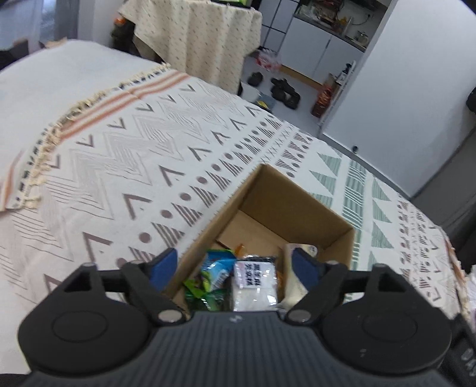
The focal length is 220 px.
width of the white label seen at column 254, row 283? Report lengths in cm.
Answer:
2.9 centimeters
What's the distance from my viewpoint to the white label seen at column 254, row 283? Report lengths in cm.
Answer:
22.2 centimeters
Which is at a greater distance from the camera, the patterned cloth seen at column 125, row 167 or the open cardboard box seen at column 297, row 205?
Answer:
the patterned cloth
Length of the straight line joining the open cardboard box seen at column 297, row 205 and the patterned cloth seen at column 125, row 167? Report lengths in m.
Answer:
0.273 meters
